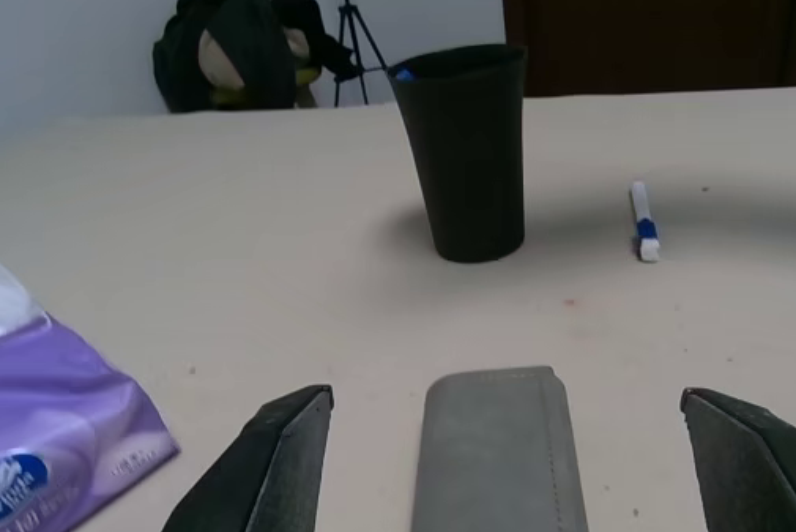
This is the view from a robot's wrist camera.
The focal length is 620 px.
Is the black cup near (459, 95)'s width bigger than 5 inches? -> nope
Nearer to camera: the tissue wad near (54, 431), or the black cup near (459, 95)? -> The tissue wad, it seems.
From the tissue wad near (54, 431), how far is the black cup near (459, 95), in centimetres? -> Just about 24 centimetres.
